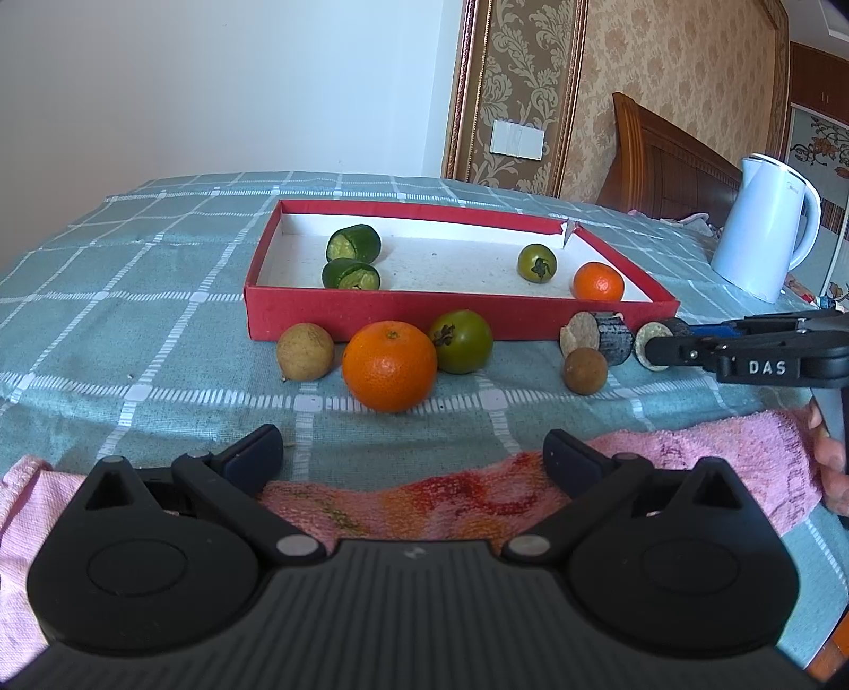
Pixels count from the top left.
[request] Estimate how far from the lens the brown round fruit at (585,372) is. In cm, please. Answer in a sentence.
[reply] The brown round fruit at (585,372) sits about 19.7 centimeters away.
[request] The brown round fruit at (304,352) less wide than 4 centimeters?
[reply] Yes.
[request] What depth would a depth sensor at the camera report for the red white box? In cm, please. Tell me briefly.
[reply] Depth: 33.0 centimeters.
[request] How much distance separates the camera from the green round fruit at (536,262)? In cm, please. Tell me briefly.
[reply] 30.8 centimeters or so.
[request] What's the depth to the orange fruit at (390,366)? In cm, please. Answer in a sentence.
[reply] It's roughly 16.1 centimeters from the lens.
